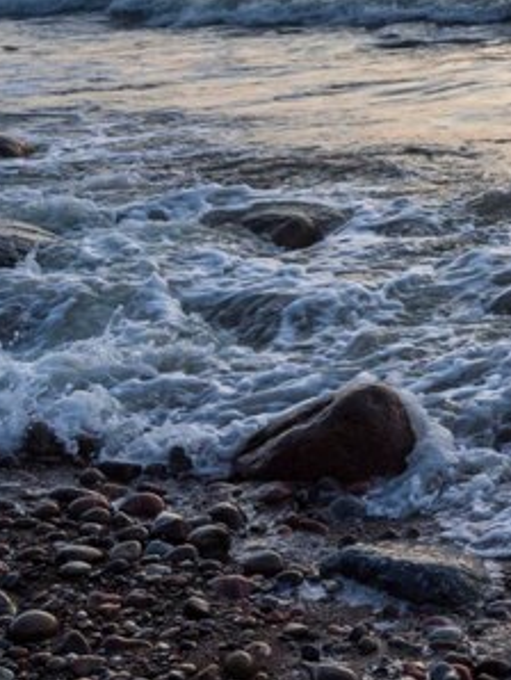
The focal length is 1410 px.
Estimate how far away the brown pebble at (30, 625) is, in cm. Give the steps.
Edges: (7, 632), (59, 624)
Physical size ≈ 15.4 cm
Size in the image = √((59 − 7)² + (632 − 624)²) = 53 px
Distance from the camera = focal length × physical size ÷ size in the image = 1410 × 15.4 ÷ 53 = 409.7 cm
